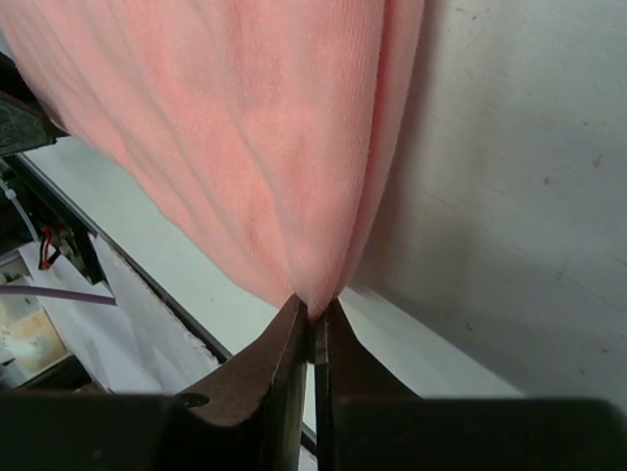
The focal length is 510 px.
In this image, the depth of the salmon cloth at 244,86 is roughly 12.0cm.
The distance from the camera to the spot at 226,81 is 12.5cm.
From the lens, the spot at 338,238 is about 11.7cm away.
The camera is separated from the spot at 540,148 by 9.4cm.
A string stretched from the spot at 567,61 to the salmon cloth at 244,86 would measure 6.9cm.
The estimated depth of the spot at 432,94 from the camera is 10.6cm.
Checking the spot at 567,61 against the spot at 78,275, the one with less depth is the spot at 567,61.
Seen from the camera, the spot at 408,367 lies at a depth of 16.1cm.
